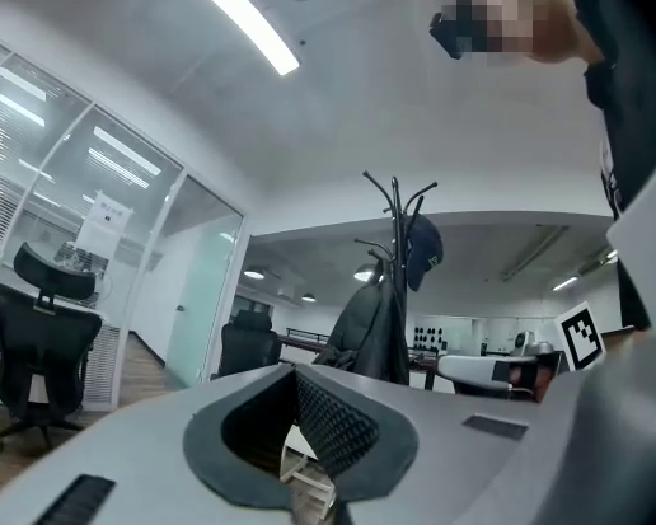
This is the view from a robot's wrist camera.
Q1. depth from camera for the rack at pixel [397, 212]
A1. 0.71 metres

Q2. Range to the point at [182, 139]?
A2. 1.34 metres

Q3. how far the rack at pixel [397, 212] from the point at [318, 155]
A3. 2.15 metres

